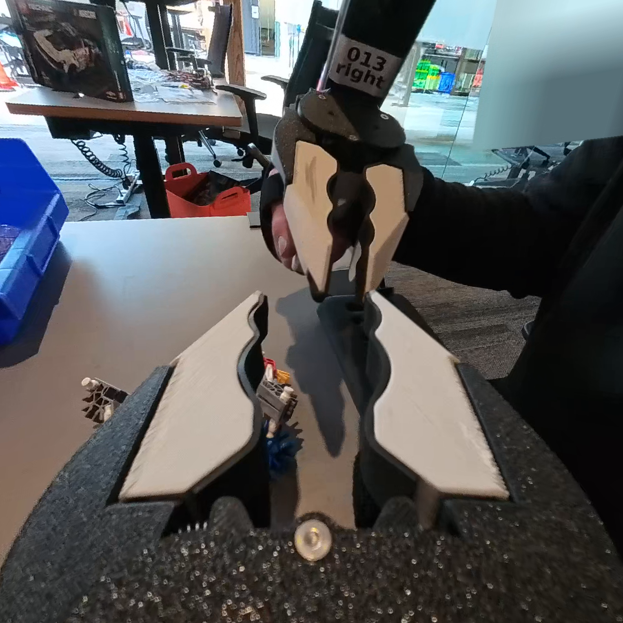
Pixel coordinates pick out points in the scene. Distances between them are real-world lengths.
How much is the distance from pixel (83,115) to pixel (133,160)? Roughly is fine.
about 1.5 meters
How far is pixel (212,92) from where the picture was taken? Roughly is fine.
about 1.7 meters
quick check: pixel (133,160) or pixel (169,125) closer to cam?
pixel (169,125)
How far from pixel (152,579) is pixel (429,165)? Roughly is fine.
about 3.9 meters
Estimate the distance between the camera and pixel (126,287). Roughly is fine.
about 0.3 meters
